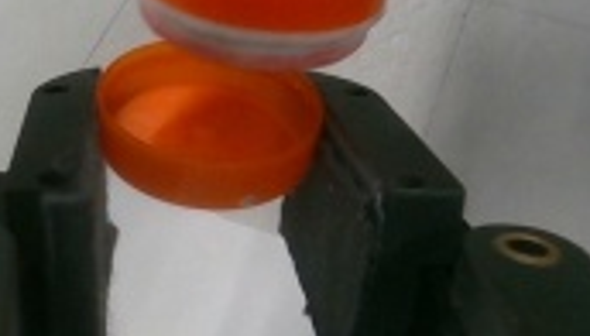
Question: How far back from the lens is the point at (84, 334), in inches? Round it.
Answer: 3 in.

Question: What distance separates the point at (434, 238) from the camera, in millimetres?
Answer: 88 mm.

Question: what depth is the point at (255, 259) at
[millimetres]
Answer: 176 mm.

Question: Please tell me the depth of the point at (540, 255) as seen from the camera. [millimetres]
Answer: 86 mm.

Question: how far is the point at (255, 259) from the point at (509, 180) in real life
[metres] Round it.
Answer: 0.07 m.

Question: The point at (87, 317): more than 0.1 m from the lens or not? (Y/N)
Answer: N.

